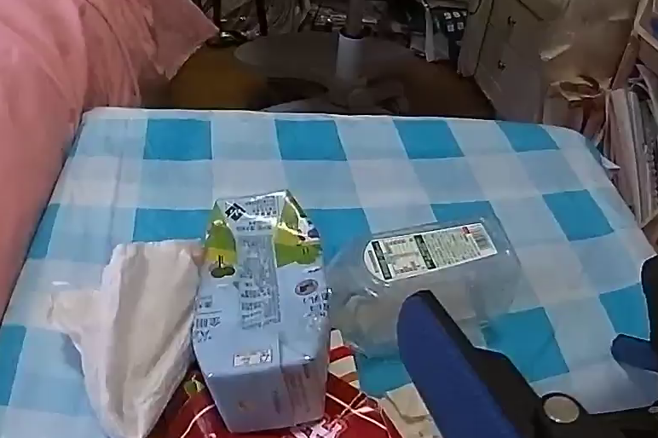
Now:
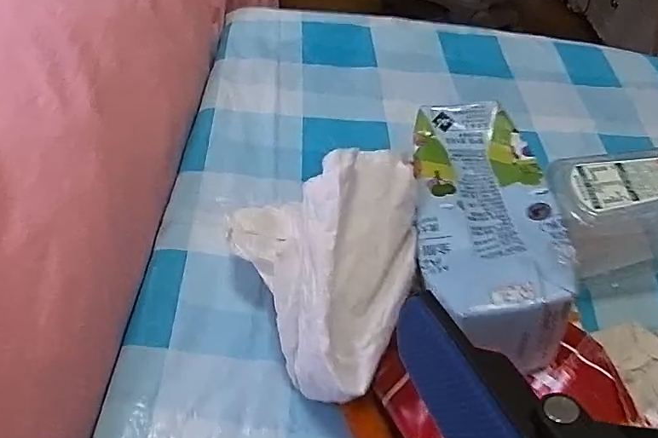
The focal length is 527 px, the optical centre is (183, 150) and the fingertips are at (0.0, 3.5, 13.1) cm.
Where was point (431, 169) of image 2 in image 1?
[216, 254]
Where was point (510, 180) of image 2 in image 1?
[289, 260]
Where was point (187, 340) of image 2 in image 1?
[24, 399]
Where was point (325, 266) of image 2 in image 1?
[106, 338]
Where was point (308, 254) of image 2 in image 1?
[100, 329]
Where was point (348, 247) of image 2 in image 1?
[134, 322]
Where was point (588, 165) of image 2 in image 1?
[385, 240]
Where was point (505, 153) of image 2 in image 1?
[290, 237]
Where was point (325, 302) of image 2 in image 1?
[105, 367]
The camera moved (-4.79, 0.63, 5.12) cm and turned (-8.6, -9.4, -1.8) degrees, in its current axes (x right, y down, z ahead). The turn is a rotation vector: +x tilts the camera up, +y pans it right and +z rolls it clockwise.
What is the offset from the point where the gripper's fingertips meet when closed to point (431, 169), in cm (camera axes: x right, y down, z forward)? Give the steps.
Same point in image 1: (216, 254)
Lens distortion: too large to triangulate
Depth by eye ≈ 20.8 cm
Right of the camera ≈ 10.6 cm
Down from the camera ≈ 0.8 cm
From the fingertips = (right, down, depth) - fingertips = (10.6, 0.8, 20.8) - (0.0, 3.5, 13.1) = (10.6, -2.7, 7.7) cm
If I closed now, would that point be between the fingertips? no
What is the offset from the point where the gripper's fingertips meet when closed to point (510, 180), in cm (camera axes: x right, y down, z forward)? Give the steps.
Same point in image 1: (289, 260)
Lens distortion: too large to triangulate
Depth by eye ≈ 19.2 cm
Right of the camera ≈ 13.9 cm
Down from the camera ≈ 1.3 cm
From the fingertips = (right, down, depth) - fingertips = (13.9, 1.3, 19.2) - (0.0, 3.5, 13.1) = (13.9, -2.2, 6.1) cm
If I closed now, would that point be between the fingertips? no
